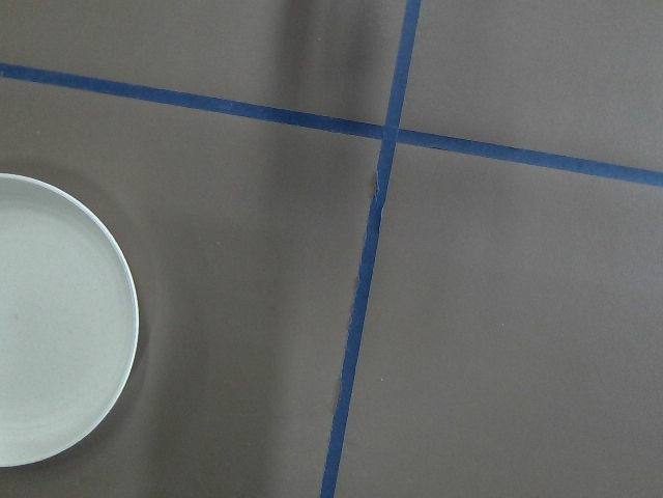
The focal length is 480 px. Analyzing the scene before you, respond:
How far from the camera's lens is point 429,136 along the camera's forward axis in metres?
0.344

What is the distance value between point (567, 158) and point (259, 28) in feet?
0.786

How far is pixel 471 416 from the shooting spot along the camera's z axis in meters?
0.348

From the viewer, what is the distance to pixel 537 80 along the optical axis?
1.121 ft

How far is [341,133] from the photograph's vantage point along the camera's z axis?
34.5 centimetres

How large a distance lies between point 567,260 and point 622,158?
0.272 ft

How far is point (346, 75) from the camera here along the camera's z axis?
1.130 feet

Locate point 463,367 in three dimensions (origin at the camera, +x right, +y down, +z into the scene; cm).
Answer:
(9.5, 8.7, 34.7)

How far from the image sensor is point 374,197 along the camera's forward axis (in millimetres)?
346

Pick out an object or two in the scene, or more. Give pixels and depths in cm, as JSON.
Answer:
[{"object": "plate", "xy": [52, 322], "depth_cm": 35.2}]

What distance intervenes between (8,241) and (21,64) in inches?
5.10

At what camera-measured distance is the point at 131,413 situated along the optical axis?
13.97 inches

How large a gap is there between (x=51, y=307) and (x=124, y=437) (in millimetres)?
110

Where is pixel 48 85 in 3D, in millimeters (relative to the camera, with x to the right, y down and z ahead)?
(-208, -118, 350)

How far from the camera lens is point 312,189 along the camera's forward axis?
347 millimetres
